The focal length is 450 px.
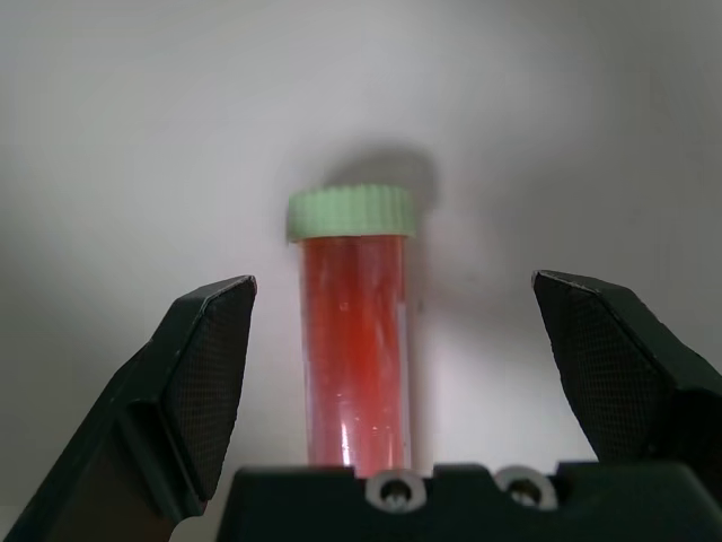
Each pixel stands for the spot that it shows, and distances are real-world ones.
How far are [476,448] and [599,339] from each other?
0.06 m

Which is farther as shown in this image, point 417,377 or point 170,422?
point 417,377

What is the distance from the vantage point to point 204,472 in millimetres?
71

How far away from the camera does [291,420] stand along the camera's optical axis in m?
0.13

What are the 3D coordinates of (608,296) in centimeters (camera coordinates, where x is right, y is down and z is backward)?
(4.3, 0.4, -7.6)

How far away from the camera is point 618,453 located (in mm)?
71

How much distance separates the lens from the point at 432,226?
12.7cm

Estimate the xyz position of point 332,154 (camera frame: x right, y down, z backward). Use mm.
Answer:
(-7, -34, -130)

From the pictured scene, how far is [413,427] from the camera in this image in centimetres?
12.9

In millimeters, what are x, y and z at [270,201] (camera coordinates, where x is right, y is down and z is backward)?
(-25, -20, -132)

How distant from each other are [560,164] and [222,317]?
98 millimetres

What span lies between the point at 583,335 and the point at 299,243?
0.07 meters

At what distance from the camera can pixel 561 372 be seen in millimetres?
91

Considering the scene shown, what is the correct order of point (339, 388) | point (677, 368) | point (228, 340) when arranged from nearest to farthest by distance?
point (677, 368)
point (228, 340)
point (339, 388)

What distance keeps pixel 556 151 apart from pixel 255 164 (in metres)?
0.09

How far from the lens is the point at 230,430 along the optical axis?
8.3 centimetres

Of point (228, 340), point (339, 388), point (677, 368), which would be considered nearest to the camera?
point (677, 368)

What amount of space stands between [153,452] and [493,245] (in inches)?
3.81

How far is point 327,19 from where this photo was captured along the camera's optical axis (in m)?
0.13

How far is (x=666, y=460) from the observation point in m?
0.06

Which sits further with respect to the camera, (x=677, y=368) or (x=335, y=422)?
(x=335, y=422)

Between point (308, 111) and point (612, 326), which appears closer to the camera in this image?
point (612, 326)

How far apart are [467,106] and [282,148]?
0.06 meters
